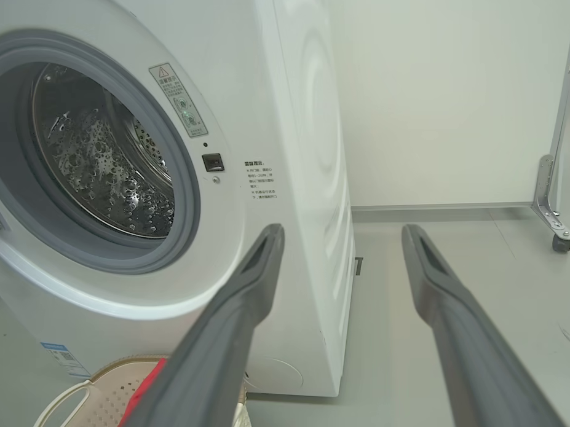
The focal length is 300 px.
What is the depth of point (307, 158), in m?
0.380
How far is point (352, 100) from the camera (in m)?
0.852
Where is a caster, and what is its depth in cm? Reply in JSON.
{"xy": [562, 244], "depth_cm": 79.9}
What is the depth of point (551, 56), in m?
0.719
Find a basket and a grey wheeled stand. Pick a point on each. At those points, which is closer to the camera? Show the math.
Basket: at (111, 386), depth ≈ 48.2 cm
Grey wheeled stand: at (540, 206), depth ≈ 91.3 cm
Comparison: 48.2 < 91.3
Closer to the camera: basket
